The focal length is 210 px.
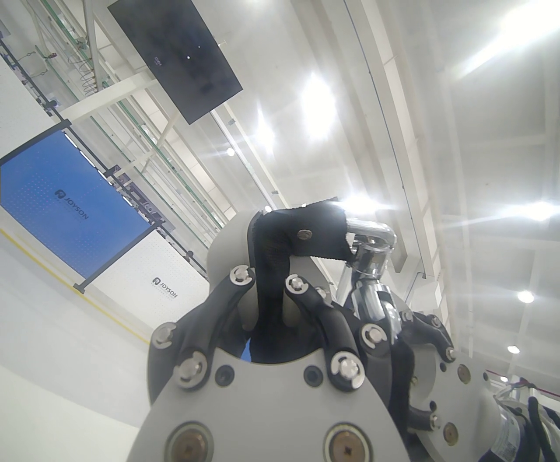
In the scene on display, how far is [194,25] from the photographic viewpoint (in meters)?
2.449

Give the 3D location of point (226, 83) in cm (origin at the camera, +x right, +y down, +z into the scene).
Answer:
(-63.9, -205.9, 285.3)

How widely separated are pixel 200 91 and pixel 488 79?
18.779ft

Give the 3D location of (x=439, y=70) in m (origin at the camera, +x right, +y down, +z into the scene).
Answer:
(3.664, -3.505, 4.202)

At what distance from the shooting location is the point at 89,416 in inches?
15.00

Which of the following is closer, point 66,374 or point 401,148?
point 66,374

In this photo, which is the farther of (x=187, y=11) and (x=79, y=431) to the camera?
(x=187, y=11)

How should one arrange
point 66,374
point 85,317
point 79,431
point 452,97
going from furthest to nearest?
point 452,97
point 85,317
point 66,374
point 79,431

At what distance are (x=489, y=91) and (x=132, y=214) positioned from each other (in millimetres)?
7084

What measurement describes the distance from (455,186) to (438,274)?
327.3 cm

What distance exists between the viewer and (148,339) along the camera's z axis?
8.857 feet

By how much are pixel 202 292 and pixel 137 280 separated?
0.866 m

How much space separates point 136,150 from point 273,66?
19.299ft

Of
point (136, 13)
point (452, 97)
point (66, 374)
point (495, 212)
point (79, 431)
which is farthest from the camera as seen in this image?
point (495, 212)

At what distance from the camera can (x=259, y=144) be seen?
6327 millimetres

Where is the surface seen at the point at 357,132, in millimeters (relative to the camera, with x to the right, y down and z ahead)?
(2336, -2701, 5661)

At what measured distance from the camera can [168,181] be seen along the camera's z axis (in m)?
8.286

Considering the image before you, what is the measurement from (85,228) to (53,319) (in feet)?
3.652

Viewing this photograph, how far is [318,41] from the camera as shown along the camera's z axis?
4603mm

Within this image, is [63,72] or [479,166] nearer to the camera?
[479,166]

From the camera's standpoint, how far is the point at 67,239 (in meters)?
2.214

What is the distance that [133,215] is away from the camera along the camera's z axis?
8.313ft

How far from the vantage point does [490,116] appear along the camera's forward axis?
4269mm
